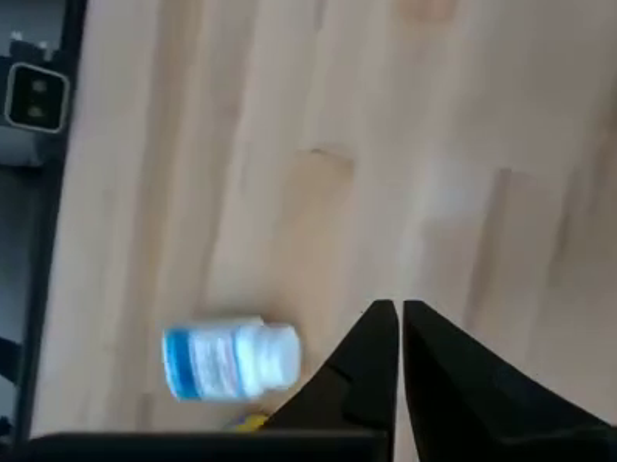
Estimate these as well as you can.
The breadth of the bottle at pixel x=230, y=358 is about 5.1 centimetres.
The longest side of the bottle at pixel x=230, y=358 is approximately 8.8 centimetres.
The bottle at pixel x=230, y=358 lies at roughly 32.2 centimetres from the camera.
